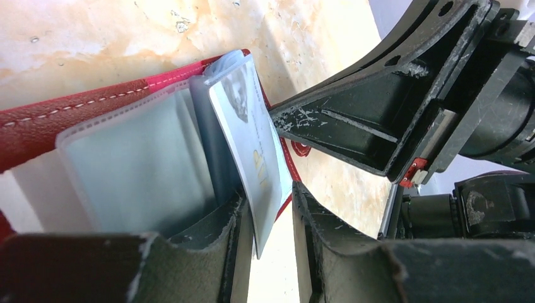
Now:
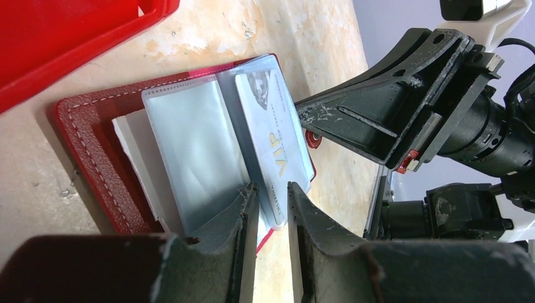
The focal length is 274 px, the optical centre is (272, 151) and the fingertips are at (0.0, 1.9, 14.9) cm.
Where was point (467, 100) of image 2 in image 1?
[490, 90]
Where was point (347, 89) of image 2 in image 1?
[329, 88]
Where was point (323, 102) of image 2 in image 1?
[300, 105]
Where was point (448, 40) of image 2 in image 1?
[457, 9]
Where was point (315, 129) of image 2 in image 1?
[295, 137]
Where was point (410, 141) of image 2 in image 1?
[414, 147]
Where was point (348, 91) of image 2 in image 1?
[330, 89]
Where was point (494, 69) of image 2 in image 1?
[528, 44]
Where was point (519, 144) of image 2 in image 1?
out of view
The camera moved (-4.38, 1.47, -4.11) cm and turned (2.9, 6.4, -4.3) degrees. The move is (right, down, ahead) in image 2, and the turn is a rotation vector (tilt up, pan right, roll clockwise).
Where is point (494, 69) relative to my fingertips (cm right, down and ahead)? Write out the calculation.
Match in image 1: (528, 44)
Lens distortion: too large to triangulate
Estimated depth ≈ 16.8 cm
Right of the camera ≈ 13.9 cm
Down from the camera ≈ -5.1 cm
From the fingertips = (right, down, depth) - fingertips = (13.9, -5.1, 16.8) - (0.0, 1.9, 14.9) = (13.9, -7.0, 1.9) cm
If I closed now, would that point be between the fingertips? no
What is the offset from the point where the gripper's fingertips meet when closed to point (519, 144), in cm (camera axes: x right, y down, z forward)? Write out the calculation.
Match in image 1: out of view, so can't triangulate
Estimated depth ≈ 21.4 cm
Right of the camera ≈ 19.7 cm
Down from the camera ≈ -0.6 cm
From the fingertips = (right, down, depth) - fingertips = (19.7, -0.6, 21.4) - (0.0, 1.9, 14.9) = (19.7, -2.5, 6.5) cm
If I closed now, would that point be between the fingertips? no
